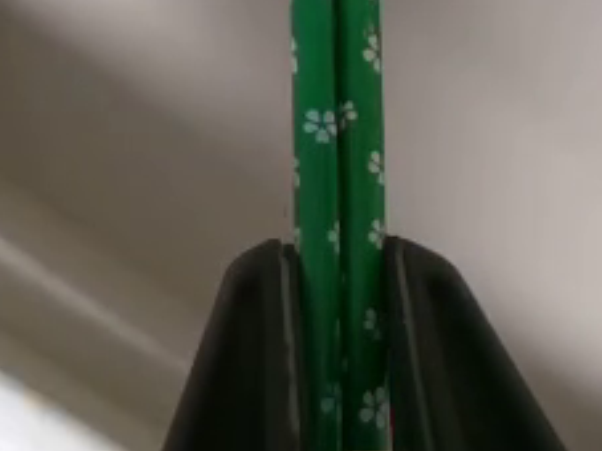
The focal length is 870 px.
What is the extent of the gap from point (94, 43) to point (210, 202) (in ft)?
0.256

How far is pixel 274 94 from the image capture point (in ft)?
1.148

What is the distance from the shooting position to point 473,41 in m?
0.361

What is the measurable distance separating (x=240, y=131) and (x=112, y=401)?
0.164m

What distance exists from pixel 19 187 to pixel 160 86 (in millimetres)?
69

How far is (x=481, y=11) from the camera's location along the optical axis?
0.360m

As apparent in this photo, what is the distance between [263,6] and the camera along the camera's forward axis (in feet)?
1.149

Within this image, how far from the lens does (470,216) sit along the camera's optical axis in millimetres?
362

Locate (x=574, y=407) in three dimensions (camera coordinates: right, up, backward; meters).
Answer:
(0.117, -0.079, -0.373)

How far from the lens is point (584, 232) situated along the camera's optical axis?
36.9cm

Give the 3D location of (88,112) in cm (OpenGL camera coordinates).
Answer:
(-8.6, 4.5, -34.8)

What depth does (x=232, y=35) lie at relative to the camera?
350 millimetres

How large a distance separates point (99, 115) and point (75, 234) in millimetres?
51

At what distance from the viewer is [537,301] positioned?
0.368 m

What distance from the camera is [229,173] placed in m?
0.352

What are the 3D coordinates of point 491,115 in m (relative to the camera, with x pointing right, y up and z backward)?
(0.078, 0.045, -0.363)
